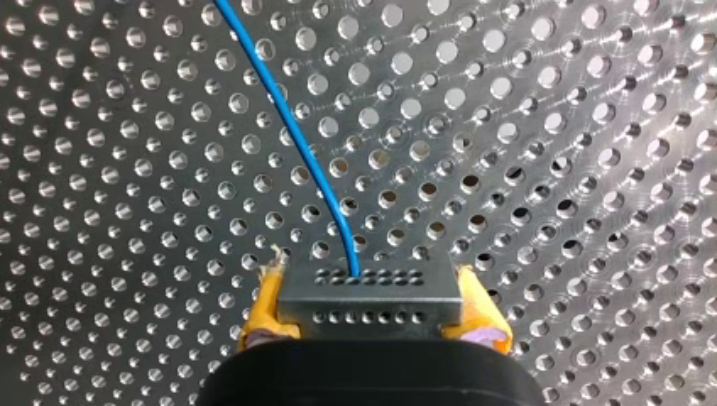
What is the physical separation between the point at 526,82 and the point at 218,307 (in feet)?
0.641

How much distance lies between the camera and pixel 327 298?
0.110 metres

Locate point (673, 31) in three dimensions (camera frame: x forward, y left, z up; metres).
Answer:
(0.207, -0.127, 0.076)

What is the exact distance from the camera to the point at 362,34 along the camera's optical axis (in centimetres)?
22.6

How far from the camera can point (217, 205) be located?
0.263 metres

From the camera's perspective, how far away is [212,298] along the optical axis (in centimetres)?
28.2

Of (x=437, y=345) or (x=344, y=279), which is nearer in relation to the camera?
(x=437, y=345)

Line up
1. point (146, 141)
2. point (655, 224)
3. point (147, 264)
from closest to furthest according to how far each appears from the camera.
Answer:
point (655, 224), point (146, 141), point (147, 264)

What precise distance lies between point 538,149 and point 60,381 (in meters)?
0.312

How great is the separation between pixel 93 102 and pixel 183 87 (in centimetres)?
4.9

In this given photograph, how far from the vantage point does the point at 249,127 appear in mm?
247

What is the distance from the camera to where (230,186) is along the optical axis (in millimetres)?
261

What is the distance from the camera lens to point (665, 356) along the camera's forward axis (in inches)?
9.93

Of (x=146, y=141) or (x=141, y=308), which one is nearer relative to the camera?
(x=146, y=141)

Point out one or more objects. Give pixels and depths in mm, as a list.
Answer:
- connector (372, 308): 109 mm
- desk (127, 170): 265 mm

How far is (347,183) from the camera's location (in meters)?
0.249

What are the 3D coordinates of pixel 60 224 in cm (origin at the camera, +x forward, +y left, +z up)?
(28.4, 16.7, -0.4)

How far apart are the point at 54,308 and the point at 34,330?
0.93 inches
